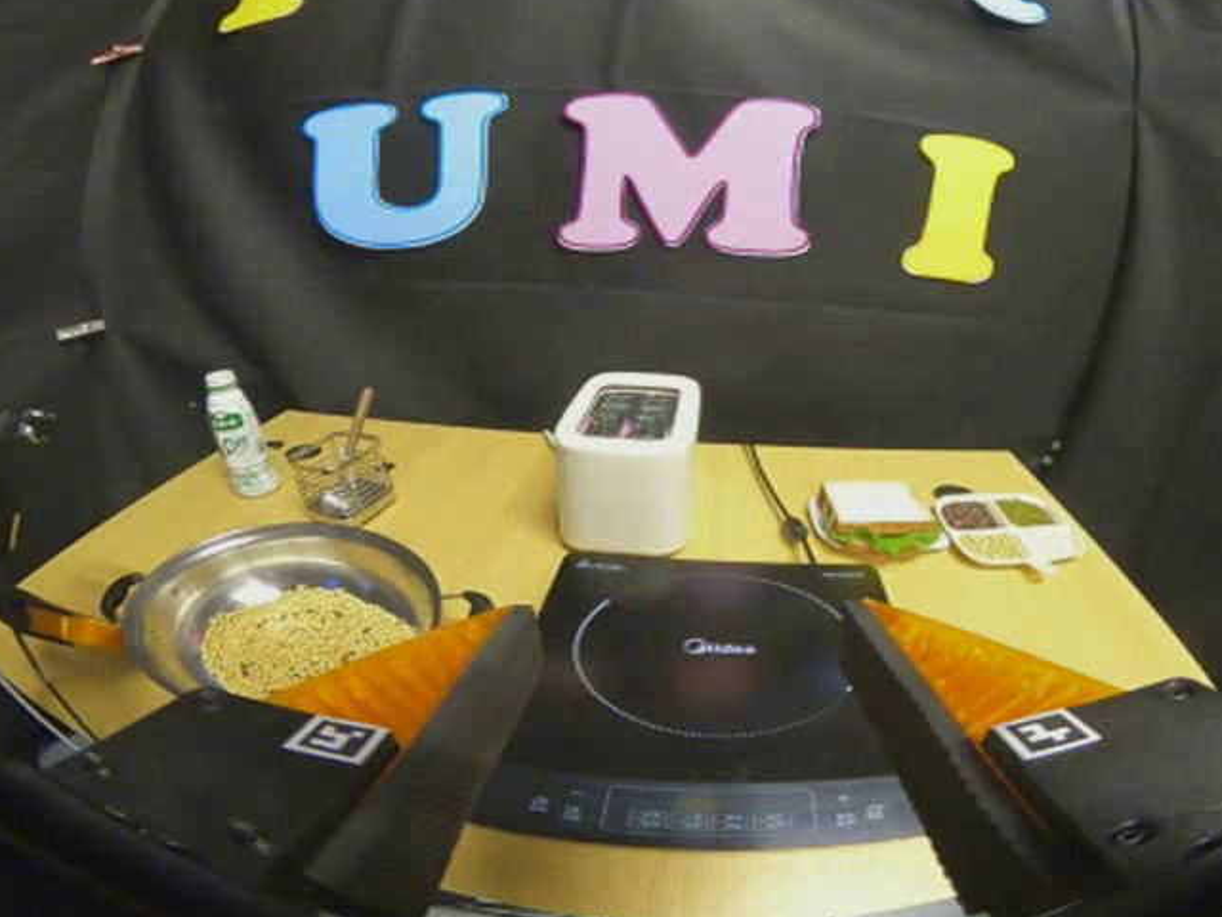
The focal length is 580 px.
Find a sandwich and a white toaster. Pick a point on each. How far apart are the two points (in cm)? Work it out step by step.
Sandwich: pixel (877, 520), depth ≈ 53.7 cm
White toaster: pixel (621, 440), depth ≈ 50.3 cm
Gap across the image ≈ 25.9 cm
Depth gap = 53.7 − 50.3 = 3.4 cm
Straight-line distance = √(gap across the image² + depth gap²) = √(25.9² + 3.4²) = 26.1 cm
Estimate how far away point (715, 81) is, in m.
0.70
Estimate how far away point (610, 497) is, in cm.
51.7
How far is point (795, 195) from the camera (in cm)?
78.0
